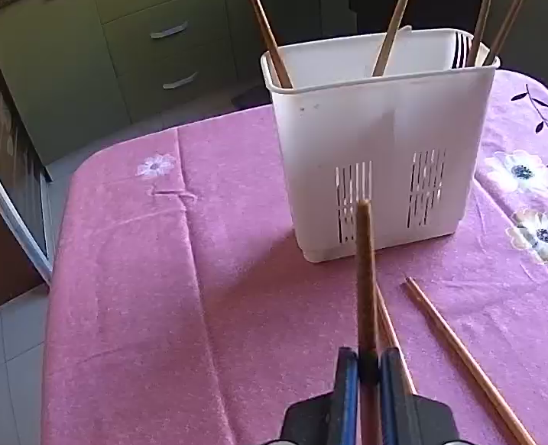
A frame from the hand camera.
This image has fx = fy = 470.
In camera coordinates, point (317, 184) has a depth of 306 mm.
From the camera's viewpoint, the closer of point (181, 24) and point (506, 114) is point (506, 114).
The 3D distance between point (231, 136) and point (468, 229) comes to 274 mm.
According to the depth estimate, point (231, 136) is 514 mm from the camera.
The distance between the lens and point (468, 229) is 368 mm.
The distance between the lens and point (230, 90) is 1941 mm.
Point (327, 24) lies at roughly 1843 mm from the camera.
